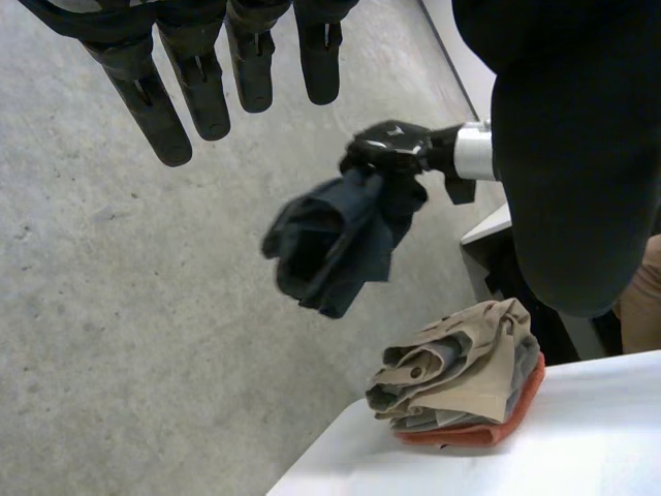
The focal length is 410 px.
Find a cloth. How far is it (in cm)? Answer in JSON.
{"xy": [473, 384], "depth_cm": 53.8}
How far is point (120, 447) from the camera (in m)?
0.594
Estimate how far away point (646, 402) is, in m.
0.497
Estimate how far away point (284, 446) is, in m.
0.794
